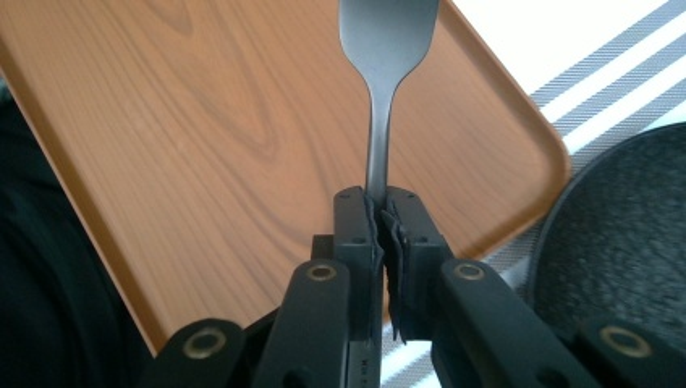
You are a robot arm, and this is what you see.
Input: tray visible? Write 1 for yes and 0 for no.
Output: 1
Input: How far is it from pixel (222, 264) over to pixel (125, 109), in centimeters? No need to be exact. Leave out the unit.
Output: 13
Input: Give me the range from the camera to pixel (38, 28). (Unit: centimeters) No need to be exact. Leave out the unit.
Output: 25
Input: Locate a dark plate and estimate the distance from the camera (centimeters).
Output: (623, 243), 20 centimetres
